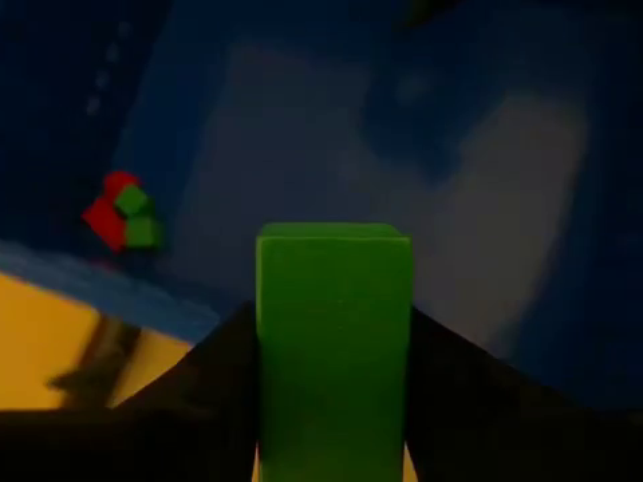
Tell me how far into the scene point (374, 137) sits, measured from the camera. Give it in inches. 18.5 inches
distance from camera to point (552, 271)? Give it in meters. 0.422 meters
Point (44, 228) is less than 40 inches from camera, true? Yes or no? Yes
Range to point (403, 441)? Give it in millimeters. 85 millimeters
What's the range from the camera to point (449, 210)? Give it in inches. 17.5 inches
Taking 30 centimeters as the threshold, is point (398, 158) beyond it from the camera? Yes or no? Yes
